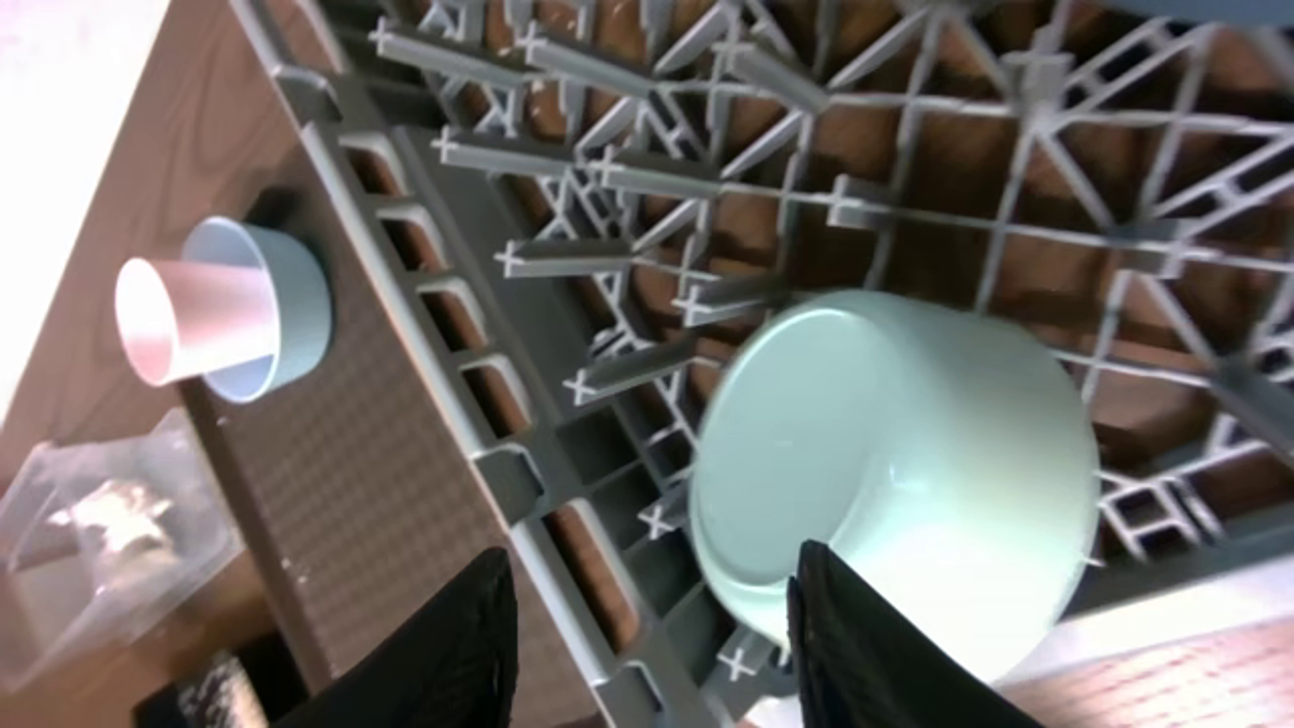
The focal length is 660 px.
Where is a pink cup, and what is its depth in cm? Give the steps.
Location: (195, 306)
Endpoints: (118, 322), (278, 322)
Span in the image = 278 - 118 = 160 px
True span ≈ 9.8 cm
Depth = focal length × true span / span in the image = 660 × 9.8 / 160 = 40.4 cm
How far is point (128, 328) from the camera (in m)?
0.415
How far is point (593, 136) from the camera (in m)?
0.302
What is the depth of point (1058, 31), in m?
0.209
